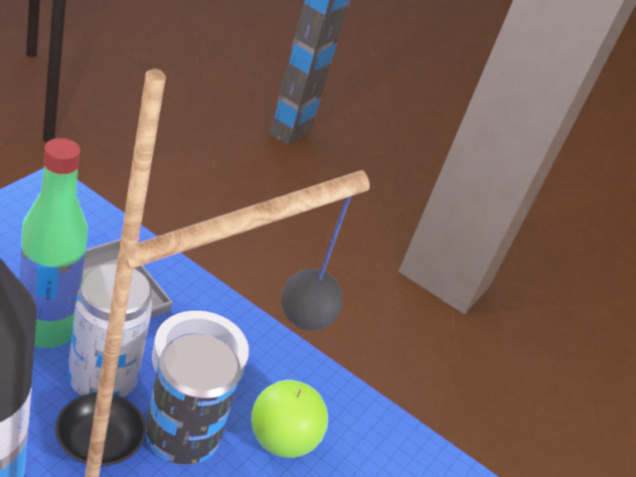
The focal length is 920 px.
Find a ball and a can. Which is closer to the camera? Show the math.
Ball: pixel (311, 299), depth ≈ 64.1 cm
Can: pixel (191, 398), depth ≈ 80.2 cm
Compare the depths: 64.1 < 80.2
Closer to the camera: ball
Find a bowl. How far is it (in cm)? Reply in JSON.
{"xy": [119, 429], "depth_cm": 87.7}
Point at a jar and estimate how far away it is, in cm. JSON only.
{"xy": [95, 330], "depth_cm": 83.0}
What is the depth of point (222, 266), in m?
2.048
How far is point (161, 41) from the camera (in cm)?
270.3
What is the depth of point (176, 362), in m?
0.818
